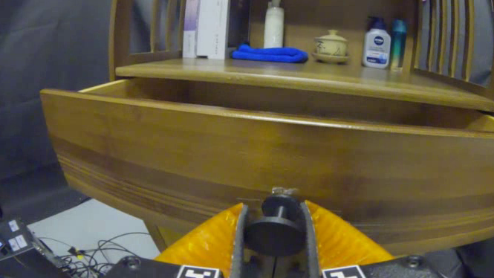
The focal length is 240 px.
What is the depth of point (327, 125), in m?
0.130
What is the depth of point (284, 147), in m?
0.137
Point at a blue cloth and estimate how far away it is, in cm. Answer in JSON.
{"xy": [273, 53], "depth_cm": 44.9}
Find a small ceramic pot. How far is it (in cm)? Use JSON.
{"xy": [329, 44], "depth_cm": 48.9}
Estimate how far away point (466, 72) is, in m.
0.293
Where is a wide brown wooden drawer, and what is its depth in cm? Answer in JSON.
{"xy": [174, 149], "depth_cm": 15.0}
